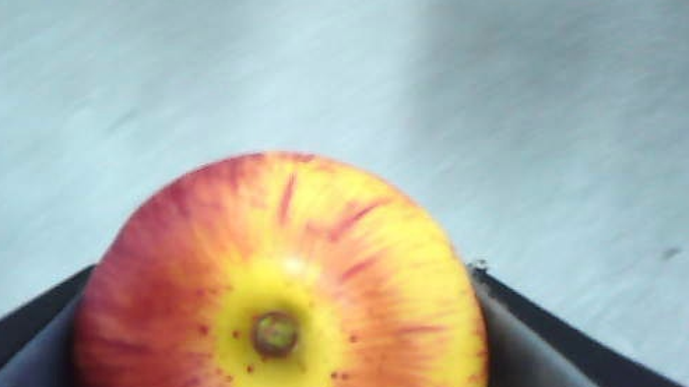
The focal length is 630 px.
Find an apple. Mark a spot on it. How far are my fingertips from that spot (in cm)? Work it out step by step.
Where the fingertips would meet: pixel (286, 281), depth ≈ 13.4 cm
Apple: pixel (280, 301), depth ≈ 9.1 cm
Forward = object depth − fingertip depth = 9.1 − 13.4 = -4.3 cm
Right of the fingertips ≈ -0.1 cm
Down from the fingertips ≈ -0.5 cm
Distance = √(forward² + right² + down²) = √((-4.3)² + (-0.1)² + (-0.5)²) = 4.3 cm
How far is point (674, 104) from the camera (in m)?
0.263
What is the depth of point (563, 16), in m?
0.270
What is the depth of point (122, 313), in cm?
9.4
